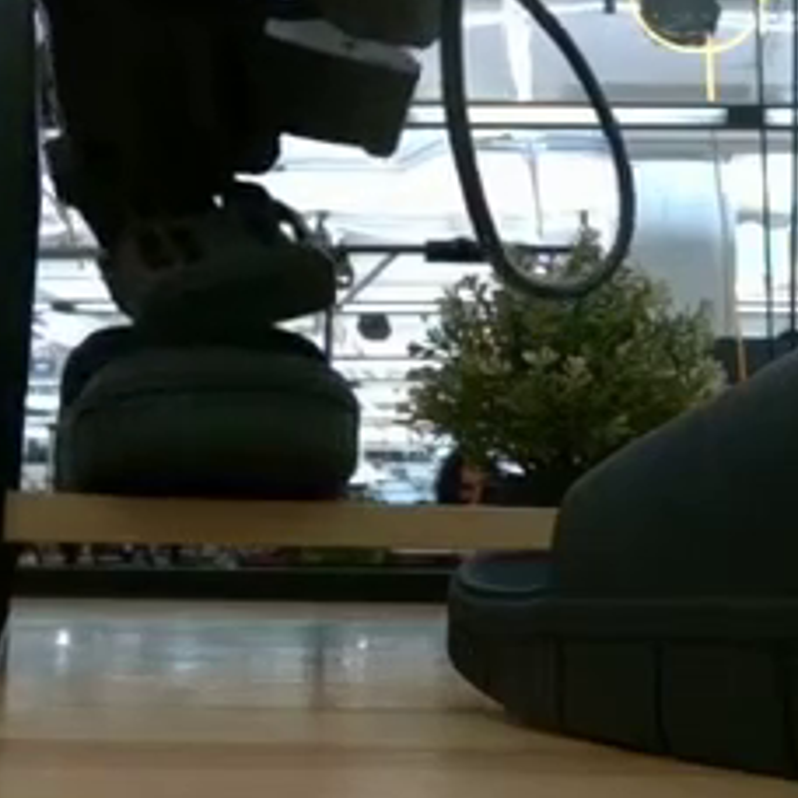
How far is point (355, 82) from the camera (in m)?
0.366
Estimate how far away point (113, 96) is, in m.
0.334
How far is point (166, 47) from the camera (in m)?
0.328
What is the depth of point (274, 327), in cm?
32.5
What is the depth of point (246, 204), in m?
0.329
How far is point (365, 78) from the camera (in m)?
0.367
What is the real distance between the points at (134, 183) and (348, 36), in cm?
8.9
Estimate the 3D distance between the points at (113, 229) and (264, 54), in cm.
7.3
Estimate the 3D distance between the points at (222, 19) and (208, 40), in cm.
0.7
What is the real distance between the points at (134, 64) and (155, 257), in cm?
6.6
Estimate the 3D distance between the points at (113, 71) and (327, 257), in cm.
8.3
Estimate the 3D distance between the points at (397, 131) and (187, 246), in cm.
10.3
